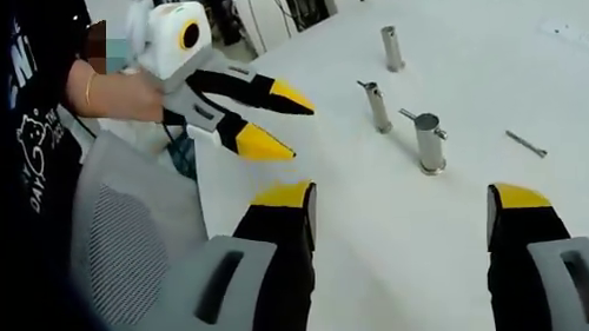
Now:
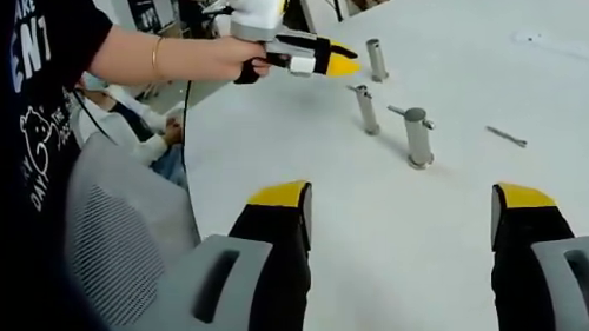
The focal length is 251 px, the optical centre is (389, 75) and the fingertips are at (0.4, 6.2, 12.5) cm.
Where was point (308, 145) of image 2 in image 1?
[317, 142]
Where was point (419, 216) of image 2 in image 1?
[426, 226]
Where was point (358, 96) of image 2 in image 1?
[368, 93]
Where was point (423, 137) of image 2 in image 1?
[435, 143]
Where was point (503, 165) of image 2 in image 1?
[519, 173]
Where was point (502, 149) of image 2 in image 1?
[520, 157]
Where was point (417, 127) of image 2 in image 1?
[429, 135]
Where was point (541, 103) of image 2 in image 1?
[564, 106]
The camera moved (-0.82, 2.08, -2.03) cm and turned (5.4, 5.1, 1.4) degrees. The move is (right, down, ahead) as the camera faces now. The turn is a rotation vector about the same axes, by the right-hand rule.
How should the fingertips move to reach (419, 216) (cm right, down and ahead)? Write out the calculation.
In image 1: (426, 226)
Lens distortion: too large to triangulate
Depth by eye ≈ 19.2 cm
Right of the camera ≈ 2.7 cm
Down from the camera ≈ 12.2 cm
From the fingertips = (right, down, depth) - fingertips = (2.7, 12.2, 19.2) - (0.4, 6.2, 12.5) = (2.3, 6.0, 6.7) cm
Between the fingers? no
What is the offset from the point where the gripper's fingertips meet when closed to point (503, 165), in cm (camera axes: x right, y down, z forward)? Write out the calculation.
In image 1: (519, 173)
Lens distortion: too large to triangulate
Depth by eye ≈ 21.8 cm
Right of the camera ≈ 11.3 cm
Down from the camera ≈ 8.9 cm
From the fingertips = (right, down, depth) - fingertips = (11.3, 8.9, 21.8) - (0.4, 6.2, 12.5) = (10.9, 2.7, 9.3) cm
Between the fingers? no
